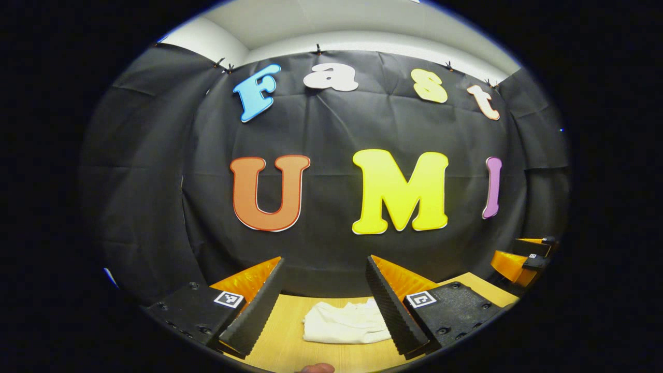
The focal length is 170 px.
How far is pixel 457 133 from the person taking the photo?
0.502 metres

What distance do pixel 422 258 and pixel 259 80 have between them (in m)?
1.087

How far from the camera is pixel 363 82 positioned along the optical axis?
21.12 inches

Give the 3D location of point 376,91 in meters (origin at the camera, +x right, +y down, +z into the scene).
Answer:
(0.184, -0.449, 0.532)

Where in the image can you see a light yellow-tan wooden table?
(290, 352)

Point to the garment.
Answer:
(346, 322)

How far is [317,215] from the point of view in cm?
51.7

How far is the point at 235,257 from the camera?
52.1 cm

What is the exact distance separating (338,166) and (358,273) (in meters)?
0.416

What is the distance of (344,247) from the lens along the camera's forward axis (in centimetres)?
50.3

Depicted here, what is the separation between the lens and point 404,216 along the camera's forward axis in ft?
1.604

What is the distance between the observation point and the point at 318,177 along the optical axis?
1.719 ft

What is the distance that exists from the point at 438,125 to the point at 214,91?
3.437ft

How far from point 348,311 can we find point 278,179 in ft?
1.988

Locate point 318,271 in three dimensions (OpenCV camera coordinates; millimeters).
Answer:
(-41, 313, 506)

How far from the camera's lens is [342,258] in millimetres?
503
